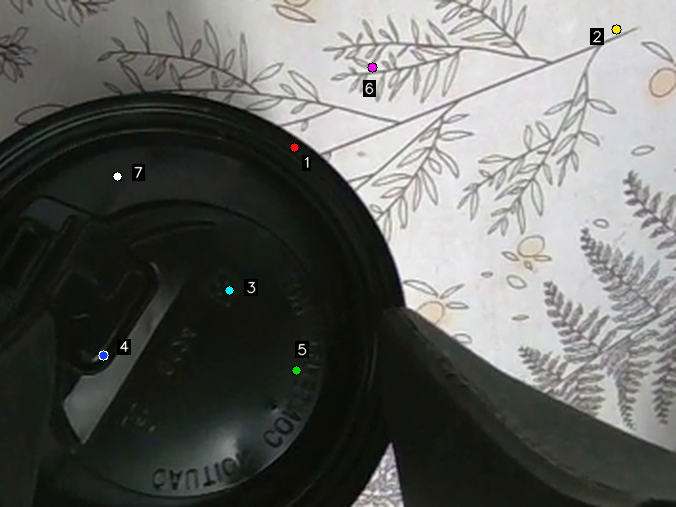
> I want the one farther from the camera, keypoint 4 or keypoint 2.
Keypoint 2.
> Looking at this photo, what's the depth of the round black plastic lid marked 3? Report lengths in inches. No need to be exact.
About 6 inches.
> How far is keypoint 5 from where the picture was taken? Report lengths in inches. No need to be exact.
About 6 inches.
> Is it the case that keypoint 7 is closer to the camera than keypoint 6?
Yes.
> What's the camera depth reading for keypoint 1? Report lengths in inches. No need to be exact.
About 6 inches.
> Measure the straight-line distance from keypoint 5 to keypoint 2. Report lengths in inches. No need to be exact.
About 5 inches.
